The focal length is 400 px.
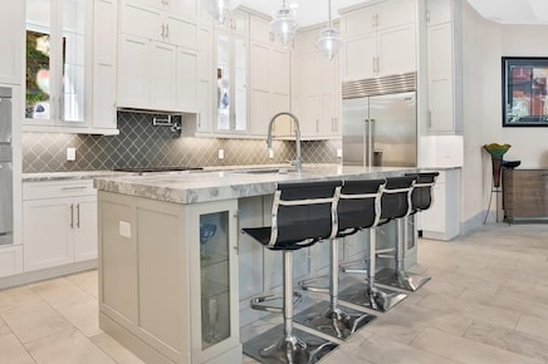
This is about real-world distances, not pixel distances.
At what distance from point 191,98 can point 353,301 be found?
2.93 metres

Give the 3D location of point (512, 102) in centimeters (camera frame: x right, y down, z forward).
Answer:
(376, -128, 647)

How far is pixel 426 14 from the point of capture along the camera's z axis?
4977 millimetres

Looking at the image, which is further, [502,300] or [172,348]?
[502,300]

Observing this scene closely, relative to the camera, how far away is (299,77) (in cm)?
627

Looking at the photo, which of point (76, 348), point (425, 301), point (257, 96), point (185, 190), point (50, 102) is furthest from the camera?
point (257, 96)

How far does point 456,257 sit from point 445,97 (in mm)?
1963

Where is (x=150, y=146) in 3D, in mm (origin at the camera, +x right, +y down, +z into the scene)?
(-1447, -423, 4635)

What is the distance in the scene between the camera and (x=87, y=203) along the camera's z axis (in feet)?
11.7

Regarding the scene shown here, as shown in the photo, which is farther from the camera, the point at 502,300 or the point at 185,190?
the point at 502,300

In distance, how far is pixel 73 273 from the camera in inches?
142

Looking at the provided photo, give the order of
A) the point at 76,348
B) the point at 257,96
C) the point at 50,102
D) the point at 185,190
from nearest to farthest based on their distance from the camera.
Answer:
the point at 185,190 → the point at 76,348 → the point at 50,102 → the point at 257,96

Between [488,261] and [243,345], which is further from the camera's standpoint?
[488,261]

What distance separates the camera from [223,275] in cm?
202

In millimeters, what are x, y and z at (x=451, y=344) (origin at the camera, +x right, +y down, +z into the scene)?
(971, 885, 2338)

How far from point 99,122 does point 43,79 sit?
0.62m

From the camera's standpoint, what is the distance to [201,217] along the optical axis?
1.89 m

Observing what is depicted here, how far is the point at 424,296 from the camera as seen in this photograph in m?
3.07

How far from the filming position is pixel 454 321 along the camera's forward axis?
8.65 ft

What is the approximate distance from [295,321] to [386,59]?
3.71m

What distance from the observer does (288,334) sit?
2.24 meters

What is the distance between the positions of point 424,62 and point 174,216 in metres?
4.18

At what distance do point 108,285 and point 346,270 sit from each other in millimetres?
1866
